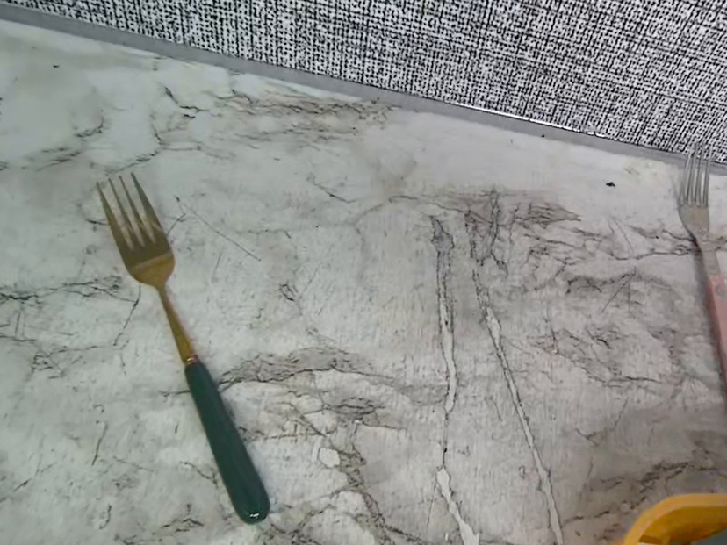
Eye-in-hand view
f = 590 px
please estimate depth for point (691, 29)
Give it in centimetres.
36.5 cm
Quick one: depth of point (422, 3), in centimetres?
39.6 cm
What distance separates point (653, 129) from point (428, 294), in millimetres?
238 mm
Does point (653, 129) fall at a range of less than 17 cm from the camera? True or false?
false
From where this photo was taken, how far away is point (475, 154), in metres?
0.408 m
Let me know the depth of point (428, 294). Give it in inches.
14.2 in
